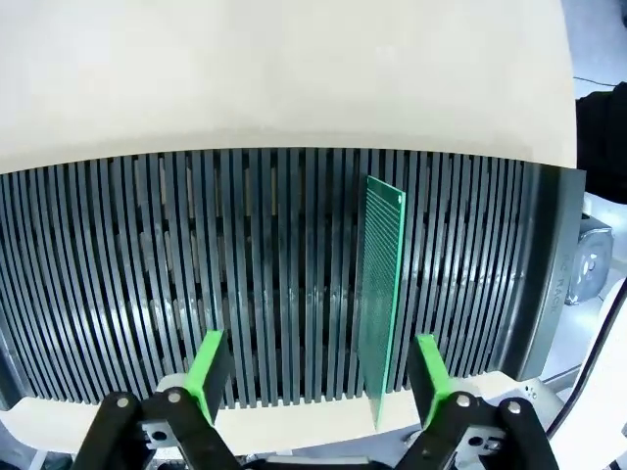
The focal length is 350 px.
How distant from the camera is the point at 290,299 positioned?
21.5 centimetres

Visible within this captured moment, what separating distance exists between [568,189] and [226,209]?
23.5 cm

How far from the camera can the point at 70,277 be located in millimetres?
187

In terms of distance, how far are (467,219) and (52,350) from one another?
30.8 centimetres

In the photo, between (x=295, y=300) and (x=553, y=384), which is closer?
(x=295, y=300)

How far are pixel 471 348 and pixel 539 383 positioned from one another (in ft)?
1.56

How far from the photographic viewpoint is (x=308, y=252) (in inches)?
8.22

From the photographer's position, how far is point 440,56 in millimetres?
209

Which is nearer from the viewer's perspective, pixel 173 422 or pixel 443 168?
pixel 173 422

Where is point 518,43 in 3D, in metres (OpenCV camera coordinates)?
(0.164, -0.161, 0.212)

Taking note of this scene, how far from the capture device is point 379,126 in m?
0.22

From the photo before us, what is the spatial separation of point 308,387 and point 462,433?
0.17 m

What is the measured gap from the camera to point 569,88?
229 mm

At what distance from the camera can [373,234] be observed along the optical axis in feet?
0.61

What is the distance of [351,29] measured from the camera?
0.641 feet

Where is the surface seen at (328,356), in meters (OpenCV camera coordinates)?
(0.010, 0.077, 0.232)

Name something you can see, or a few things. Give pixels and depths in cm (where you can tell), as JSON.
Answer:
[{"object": "slotted rack", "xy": [195, 263], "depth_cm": 20.2}, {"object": "upright BCB", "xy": [379, 295]}]

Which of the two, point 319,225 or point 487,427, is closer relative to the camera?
point 487,427
